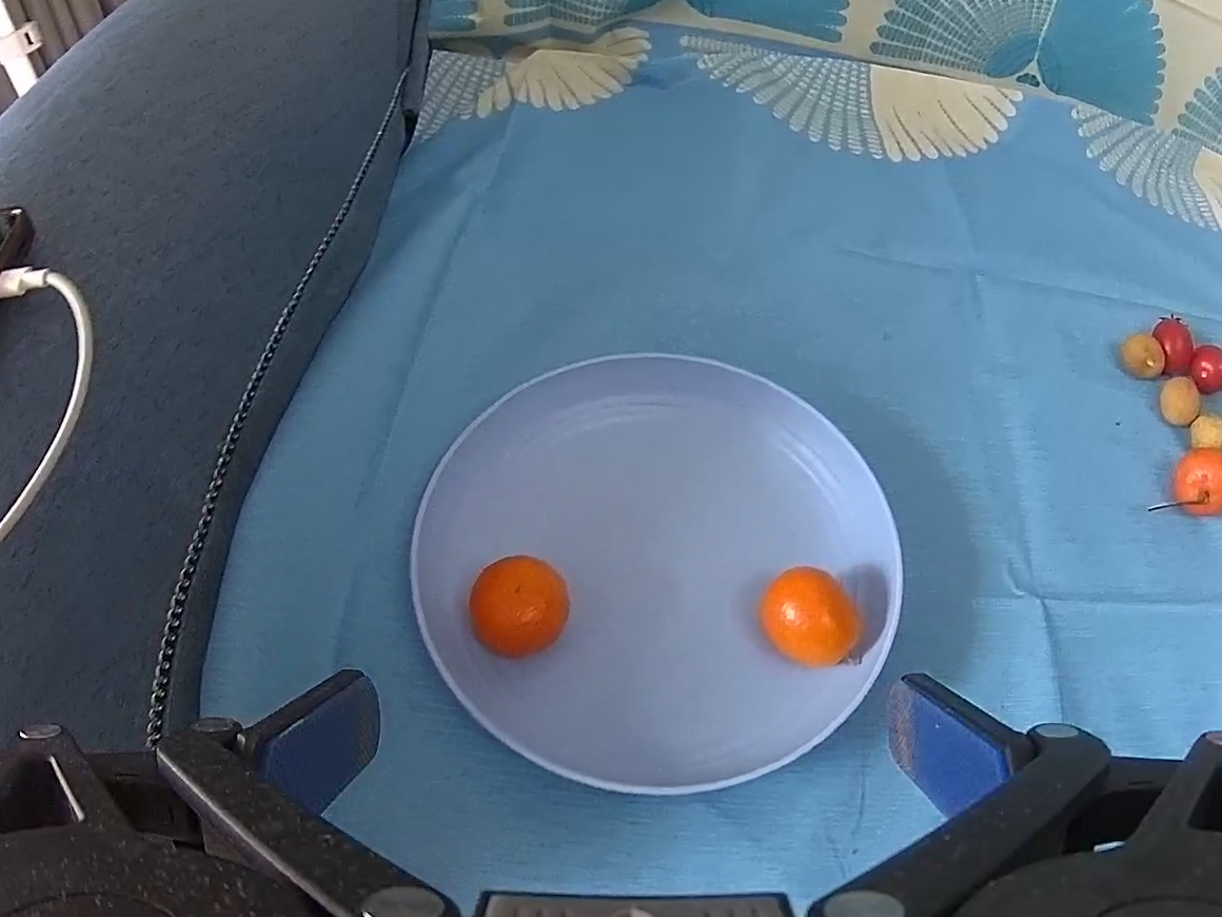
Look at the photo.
Teleop here, how wide is the pale lilac plate at pixel x=661, y=417 so I can set the jaws, in millimeters? A rough figure will do. Reply in plain English.
Maybe 201 millimeters.
i need the depth for the pale lilac plate at pixel x=661, y=417
Measure in millimeters. A rough figure will do. Reply in plain English.
361 millimeters.
